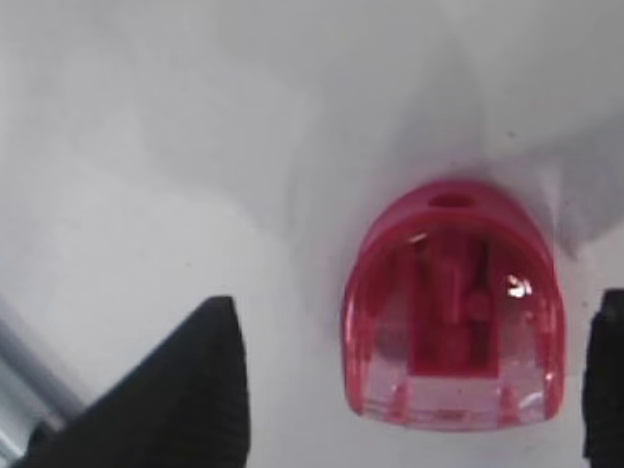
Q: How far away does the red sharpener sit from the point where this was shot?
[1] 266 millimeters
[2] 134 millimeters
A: [2] 134 millimeters
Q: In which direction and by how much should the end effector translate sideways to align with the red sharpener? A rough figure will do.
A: right by 7 millimeters
